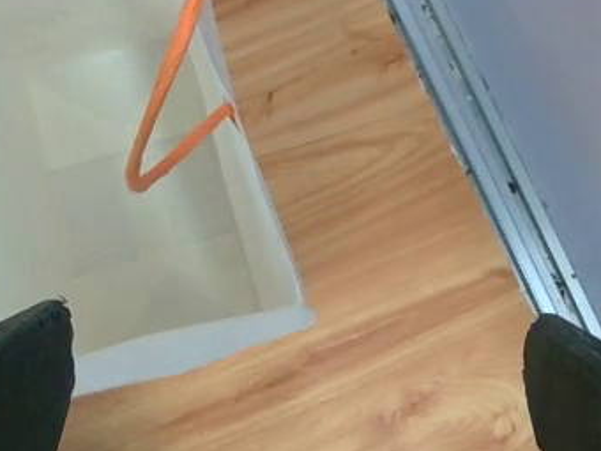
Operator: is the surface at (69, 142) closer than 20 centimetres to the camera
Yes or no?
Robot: No.
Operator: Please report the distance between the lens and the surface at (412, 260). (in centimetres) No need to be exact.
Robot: 51 centimetres.
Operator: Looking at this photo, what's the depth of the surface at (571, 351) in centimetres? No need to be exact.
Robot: 12 centimetres.
